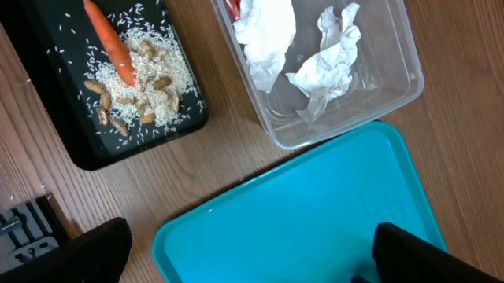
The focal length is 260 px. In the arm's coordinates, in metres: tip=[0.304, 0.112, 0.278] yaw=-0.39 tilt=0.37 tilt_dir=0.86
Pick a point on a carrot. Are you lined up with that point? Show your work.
Carrot: pixel (116, 49)
Spot straight below the gripper: (229, 144)
Offset right in the image ~ -0.144 m
Offset up in the image ~ 0.124 m
Image right, in the arm's axes = (cos(yaw), sin(yaw)) = (cos(-0.39), sin(-0.39)) = (0.925, -0.380)
Image up, in the arm's axes = (-sin(yaw), cos(yaw)) = (0.380, 0.925)
Move = offset right * image right + offset up * image up = -0.144 * (0.925, -0.380) + 0.124 * (0.380, 0.925) = (-0.086, 0.169) m
New position = tip + move = (0.304, 0.112) + (-0.086, 0.169) = (0.218, 0.281) m
Distance to move = sqrt((-0.086)**2 + 0.169**2) = 0.190 m
Lined up (within 0.02 m)? 0.190 >= 0.02, so no
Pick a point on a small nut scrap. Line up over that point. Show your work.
Small nut scrap: pixel (116, 123)
Spot straight below the gripper: (229, 144)
Offset right in the image ~ -0.156 m
Offset up in the image ~ 0.031 m
Image right, in the arm's axes = (cos(yaw), sin(yaw)) = (cos(-0.39), sin(-0.39)) = (0.925, -0.380)
Image up, in the arm's axes = (-sin(yaw), cos(yaw)) = (0.380, 0.925)
Move = offset right * image right + offset up * image up = -0.156 * (0.925, -0.380) + 0.031 * (0.380, 0.925) = (-0.133, 0.088) m
New position = tip + move = (0.304, 0.112) + (-0.133, 0.088) = (0.171, 0.200) m
Distance to move = sqrt((-0.133)**2 + 0.088**2) = 0.159 m
Lined up before the move (within 0.02 m)? 0.159 >= 0.02, so no
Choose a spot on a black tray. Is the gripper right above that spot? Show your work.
Black tray: pixel (32, 18)
Spot straight below the gripper: (229, 144)
Offset right in the image ~ -0.255 m
Offset up in the image ~ 0.165 m
Image right, in the arm's axes = (cos(yaw), sin(yaw)) = (cos(-0.39), sin(-0.39)) = (0.925, -0.380)
Image up, in the arm's axes = (-sin(yaw), cos(yaw)) = (0.380, 0.925)
Move = offset right * image right + offset up * image up = -0.255 * (0.925, -0.380) + 0.165 * (0.380, 0.925) = (-0.173, 0.250) m
New position = tip + move = (0.304, 0.112) + (-0.173, 0.250) = (0.131, 0.362) m
Distance to move = sqrt((-0.173)**2 + 0.250**2) = 0.304 m
Lined up (within 0.02 m)? 0.304 >= 0.02, so no
